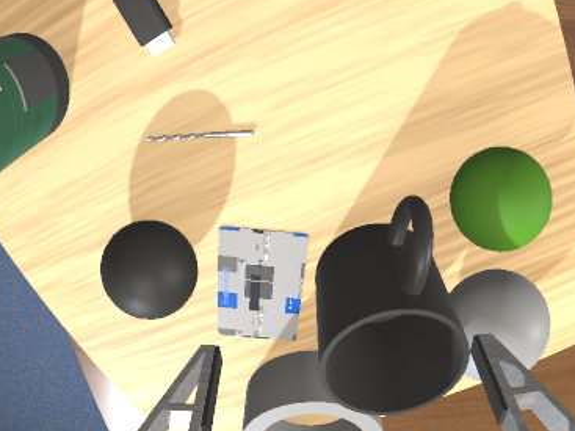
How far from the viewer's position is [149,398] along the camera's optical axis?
35.9 cm

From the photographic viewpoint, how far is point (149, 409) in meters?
0.366

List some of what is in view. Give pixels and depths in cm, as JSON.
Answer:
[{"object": "card", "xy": [260, 282], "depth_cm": 29.9}, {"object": "mug", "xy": [394, 345], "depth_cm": 28.5}, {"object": "plug", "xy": [143, 14], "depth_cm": 21.7}, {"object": "ball", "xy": [500, 199], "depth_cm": 21.1}]

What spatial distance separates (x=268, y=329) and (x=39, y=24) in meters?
0.240

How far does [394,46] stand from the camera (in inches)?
9.04

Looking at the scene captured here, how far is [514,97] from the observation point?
9.40 inches

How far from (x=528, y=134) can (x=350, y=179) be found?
109 mm

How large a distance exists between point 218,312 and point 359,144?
145mm

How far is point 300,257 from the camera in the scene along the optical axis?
0.949ft

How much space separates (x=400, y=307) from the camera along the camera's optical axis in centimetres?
20.7

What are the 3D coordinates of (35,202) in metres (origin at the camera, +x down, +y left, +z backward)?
(-0.008, 0.163, -0.278)

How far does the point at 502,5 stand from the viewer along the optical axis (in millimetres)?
216

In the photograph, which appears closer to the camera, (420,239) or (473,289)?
(420,239)

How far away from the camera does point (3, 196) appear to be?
0.277m

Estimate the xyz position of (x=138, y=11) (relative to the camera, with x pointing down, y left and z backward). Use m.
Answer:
(-0.101, 0.075, -0.216)

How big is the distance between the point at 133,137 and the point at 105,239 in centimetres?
7.3
